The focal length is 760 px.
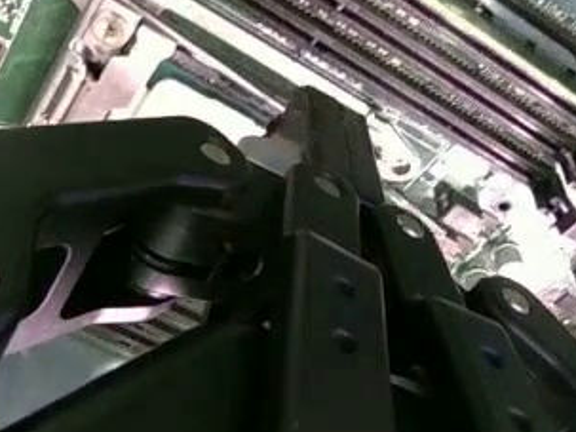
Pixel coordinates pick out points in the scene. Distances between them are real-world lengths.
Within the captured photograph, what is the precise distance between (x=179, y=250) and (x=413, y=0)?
0.295ft

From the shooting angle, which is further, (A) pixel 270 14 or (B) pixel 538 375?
(A) pixel 270 14

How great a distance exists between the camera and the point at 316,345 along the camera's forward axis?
0.082 metres

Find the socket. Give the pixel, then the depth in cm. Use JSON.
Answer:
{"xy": [107, 44], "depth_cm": 17.5}

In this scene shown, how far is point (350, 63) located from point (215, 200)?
82 millimetres

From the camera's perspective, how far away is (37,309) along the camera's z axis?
0.094 meters

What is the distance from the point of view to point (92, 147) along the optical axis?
0.101m

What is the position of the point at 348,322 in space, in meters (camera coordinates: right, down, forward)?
(0.007, 0.012, 0.089)

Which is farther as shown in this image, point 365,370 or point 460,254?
point 460,254

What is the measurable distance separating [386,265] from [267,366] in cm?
3.7

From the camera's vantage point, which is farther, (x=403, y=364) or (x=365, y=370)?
(x=403, y=364)

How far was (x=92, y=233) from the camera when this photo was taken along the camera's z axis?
0.323 feet

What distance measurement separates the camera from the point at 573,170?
188mm

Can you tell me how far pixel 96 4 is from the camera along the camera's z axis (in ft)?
0.559

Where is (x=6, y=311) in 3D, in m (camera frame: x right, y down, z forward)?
(-0.028, 0.009, 0.074)

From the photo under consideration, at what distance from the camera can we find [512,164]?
19.4 cm

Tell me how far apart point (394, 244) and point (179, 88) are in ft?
0.267

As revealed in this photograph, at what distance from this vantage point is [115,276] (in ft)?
0.360
